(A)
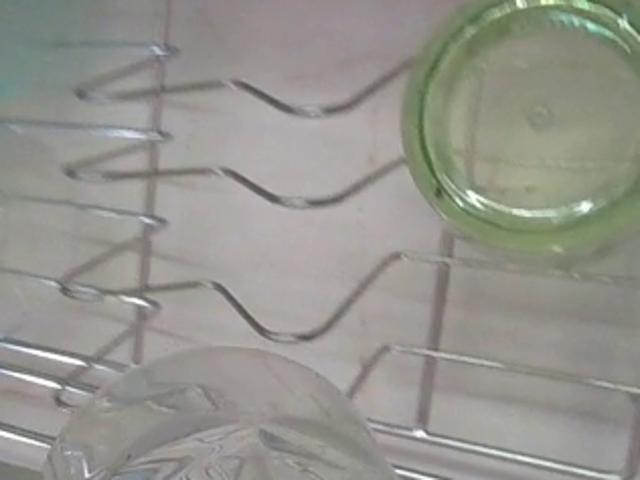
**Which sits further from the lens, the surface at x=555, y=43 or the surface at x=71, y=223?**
Looks like the surface at x=71, y=223.

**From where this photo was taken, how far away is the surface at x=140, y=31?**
31.2cm or so.

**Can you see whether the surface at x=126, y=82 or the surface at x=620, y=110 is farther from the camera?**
The surface at x=126, y=82 is more distant.

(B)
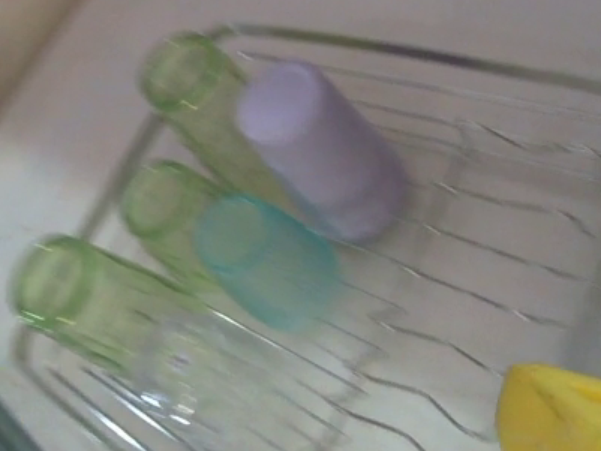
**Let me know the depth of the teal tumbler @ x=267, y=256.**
Looks like 36.6cm.

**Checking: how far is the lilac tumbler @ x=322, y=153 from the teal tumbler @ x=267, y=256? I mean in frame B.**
Just about 7.2cm.

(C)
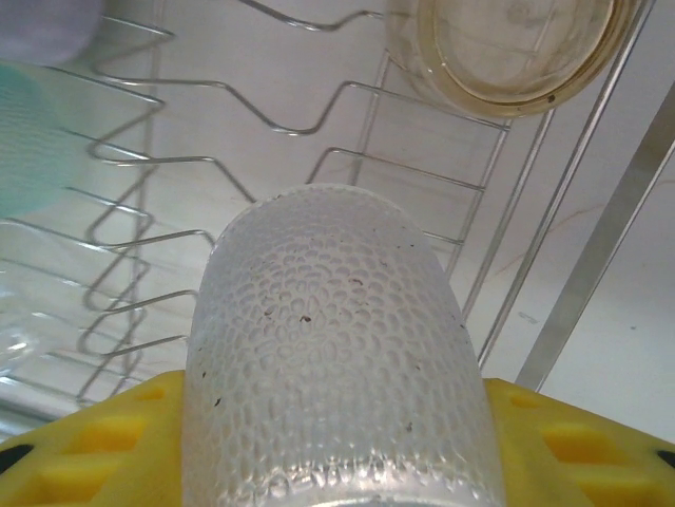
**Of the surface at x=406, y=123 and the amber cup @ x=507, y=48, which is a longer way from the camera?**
Farther: the surface at x=406, y=123

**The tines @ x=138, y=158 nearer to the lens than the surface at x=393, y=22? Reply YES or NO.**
NO.

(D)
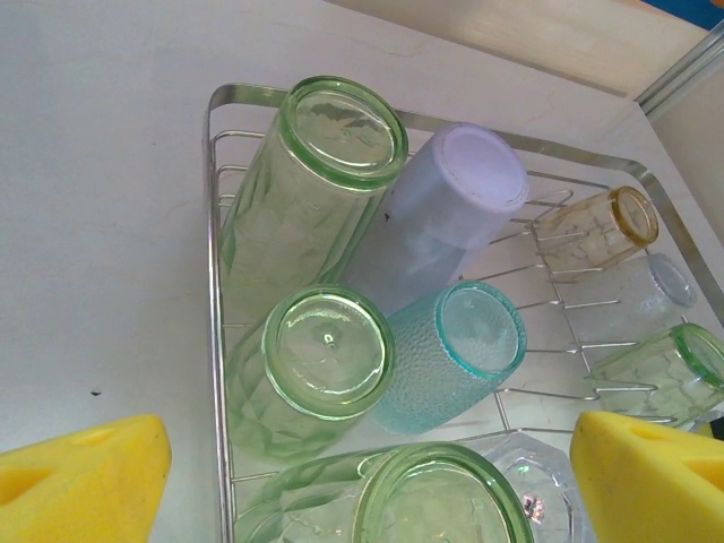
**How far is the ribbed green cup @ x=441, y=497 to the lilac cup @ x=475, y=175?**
My estimate is 15.2cm.

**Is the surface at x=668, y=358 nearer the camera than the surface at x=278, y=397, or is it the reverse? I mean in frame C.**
That's the surface at x=278, y=397.

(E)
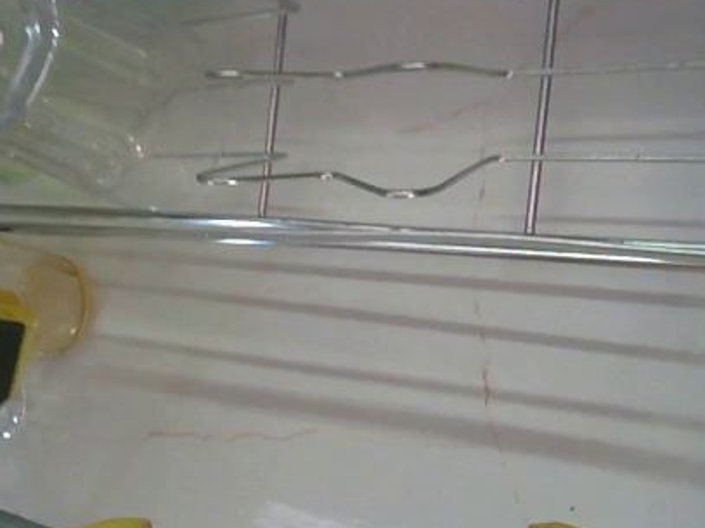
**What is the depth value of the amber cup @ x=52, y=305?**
About 33.3cm from the camera.

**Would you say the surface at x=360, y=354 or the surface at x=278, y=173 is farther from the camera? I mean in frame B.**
the surface at x=360, y=354

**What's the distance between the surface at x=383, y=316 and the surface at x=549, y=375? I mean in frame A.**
Roughly 5.9cm in a straight line.

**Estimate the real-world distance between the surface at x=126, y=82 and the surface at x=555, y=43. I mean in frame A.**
They're about 19.9cm apart.

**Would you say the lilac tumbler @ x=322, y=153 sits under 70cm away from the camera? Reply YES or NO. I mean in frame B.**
YES.

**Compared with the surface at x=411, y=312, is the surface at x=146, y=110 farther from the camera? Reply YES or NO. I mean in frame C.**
YES.

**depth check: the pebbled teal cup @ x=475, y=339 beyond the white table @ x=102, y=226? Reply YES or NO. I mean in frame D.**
NO.

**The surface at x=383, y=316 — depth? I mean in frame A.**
Close to 28.4cm.

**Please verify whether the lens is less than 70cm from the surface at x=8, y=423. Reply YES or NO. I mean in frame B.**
YES.

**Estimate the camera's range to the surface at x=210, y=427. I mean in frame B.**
Its depth is about 44.7cm.

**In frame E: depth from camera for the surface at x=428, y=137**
Depth: 28.3cm.

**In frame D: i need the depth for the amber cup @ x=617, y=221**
Its depth is about 36.7cm.

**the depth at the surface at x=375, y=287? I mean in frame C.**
Roughly 7.5cm from the viewpoint.

